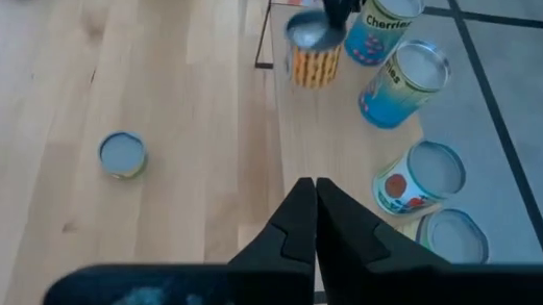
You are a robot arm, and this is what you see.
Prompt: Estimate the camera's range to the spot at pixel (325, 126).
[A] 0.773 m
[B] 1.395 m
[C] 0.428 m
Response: C

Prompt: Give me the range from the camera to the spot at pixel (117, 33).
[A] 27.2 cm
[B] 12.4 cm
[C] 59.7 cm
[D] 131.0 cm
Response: C

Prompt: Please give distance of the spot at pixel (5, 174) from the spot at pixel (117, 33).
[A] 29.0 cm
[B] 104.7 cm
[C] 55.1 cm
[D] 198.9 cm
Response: A

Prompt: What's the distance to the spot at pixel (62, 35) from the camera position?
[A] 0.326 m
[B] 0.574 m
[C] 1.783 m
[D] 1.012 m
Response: B

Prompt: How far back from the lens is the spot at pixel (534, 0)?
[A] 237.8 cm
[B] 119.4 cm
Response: A

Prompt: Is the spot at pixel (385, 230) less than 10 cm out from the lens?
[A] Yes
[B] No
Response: A

